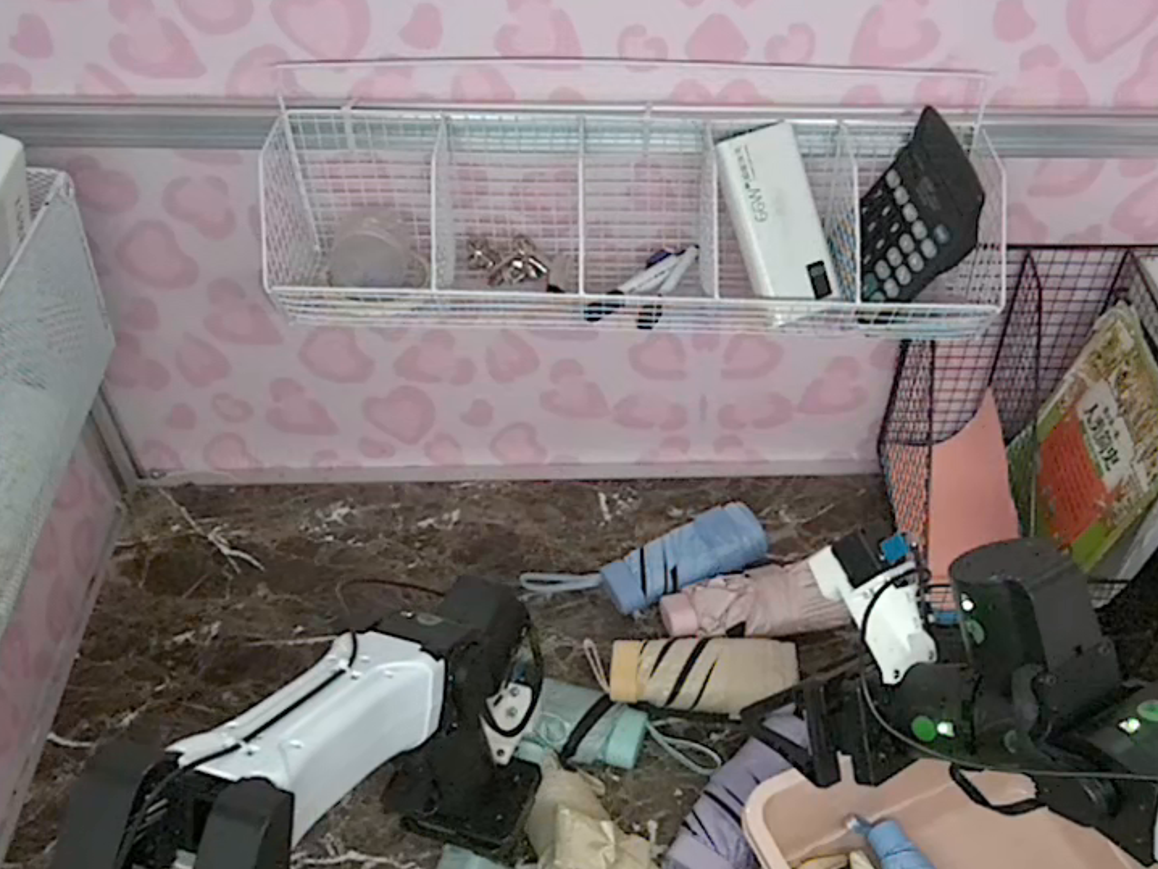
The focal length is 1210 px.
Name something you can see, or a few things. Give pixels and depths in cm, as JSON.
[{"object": "black calculator", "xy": [916, 218], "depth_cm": 93.5}, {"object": "small white box", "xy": [773, 191], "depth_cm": 92.9}, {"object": "green red book", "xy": [1110, 442], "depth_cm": 103.1}]
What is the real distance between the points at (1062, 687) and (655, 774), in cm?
45.4
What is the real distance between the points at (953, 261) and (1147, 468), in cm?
24.0
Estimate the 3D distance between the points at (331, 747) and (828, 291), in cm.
56.7
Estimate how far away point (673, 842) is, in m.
0.952
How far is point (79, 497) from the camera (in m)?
1.204
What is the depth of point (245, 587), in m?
1.145
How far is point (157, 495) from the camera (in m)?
1.233
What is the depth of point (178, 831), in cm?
54.3
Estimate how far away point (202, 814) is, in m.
0.536
